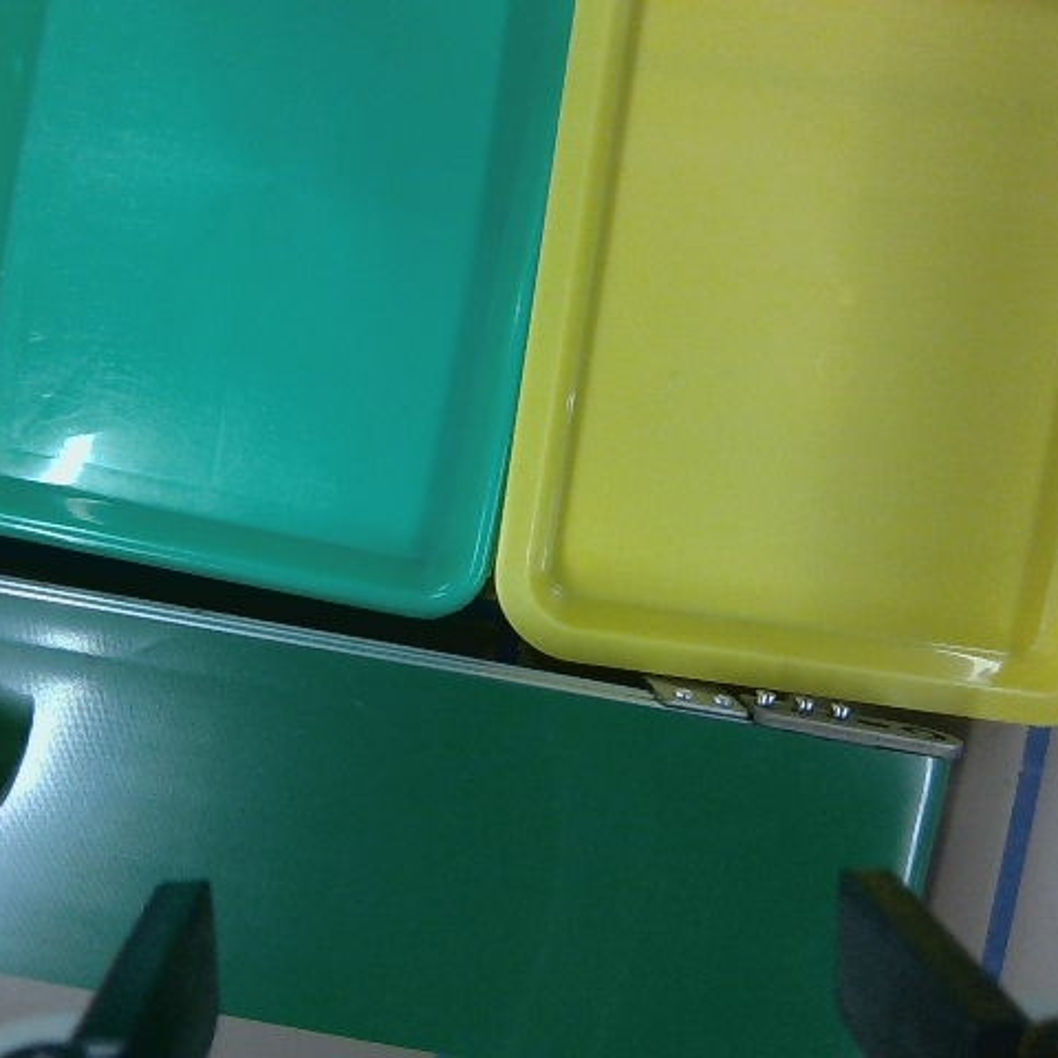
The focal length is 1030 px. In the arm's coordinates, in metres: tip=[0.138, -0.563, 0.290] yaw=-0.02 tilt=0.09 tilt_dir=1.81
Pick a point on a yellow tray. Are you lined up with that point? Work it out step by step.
Yellow tray: pixel (827, 457)
Where the gripper would land: (491, 668)
Offset right in the image ~ 0.146 m
Offset up in the image ~ 0.078 m
Image right, in the arm's axes = (cos(yaw), sin(yaw)) = (cos(-0.02), sin(-0.02)) = (1.000, -0.020)
Image up, in the arm's axes = (-sin(yaw), cos(yaw)) = (0.020, 1.000)
Move = offset right * image right + offset up * image up = 0.146 * (1.000, -0.020) + 0.078 * (0.020, 1.000) = (0.148, 0.075) m
Target = tip + move = (0.138, -0.563) + (0.148, 0.075) = (0.286, -0.488) m
Distance to move = sqrt(0.148**2 + 0.075**2) = 0.166 m
Lined up (within 0.02 m)? 0.166 >= 0.02, so no
